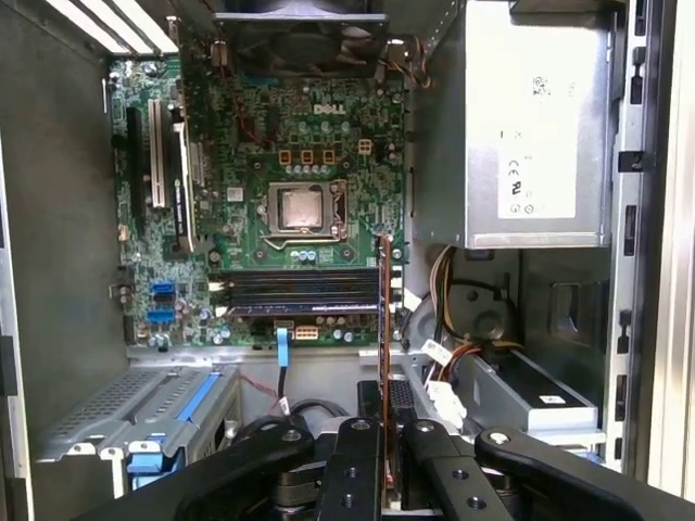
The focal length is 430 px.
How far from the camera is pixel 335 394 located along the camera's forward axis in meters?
0.40

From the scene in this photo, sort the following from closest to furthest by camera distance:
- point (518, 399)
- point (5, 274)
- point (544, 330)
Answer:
point (5, 274), point (518, 399), point (544, 330)

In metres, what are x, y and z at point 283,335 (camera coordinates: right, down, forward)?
(-0.053, 0.058, 0.355)

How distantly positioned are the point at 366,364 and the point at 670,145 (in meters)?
0.27

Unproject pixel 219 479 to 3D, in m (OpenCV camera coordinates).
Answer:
(-0.027, 0.045, 0.089)

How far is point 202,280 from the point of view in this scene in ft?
1.22

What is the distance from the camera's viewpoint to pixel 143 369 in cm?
37.5

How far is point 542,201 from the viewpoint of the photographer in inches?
9.09

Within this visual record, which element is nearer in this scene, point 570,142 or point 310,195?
point 570,142

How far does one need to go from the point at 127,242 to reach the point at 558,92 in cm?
33.8

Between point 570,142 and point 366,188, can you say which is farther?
point 366,188

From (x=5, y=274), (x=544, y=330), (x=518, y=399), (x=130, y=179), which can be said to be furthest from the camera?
(x=130, y=179)

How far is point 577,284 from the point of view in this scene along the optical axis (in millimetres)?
239

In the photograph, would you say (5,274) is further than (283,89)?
No

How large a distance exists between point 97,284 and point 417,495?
1.042ft

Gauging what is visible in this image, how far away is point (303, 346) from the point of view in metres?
0.39

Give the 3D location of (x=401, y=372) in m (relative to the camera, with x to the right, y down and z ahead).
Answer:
(0.048, 0.098, 0.389)

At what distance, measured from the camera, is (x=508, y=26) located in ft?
0.72

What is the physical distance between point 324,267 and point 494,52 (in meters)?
0.21

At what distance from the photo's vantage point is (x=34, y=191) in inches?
10.45

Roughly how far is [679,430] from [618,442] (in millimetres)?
30

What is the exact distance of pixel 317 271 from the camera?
36.8cm

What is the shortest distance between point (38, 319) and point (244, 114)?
214 mm
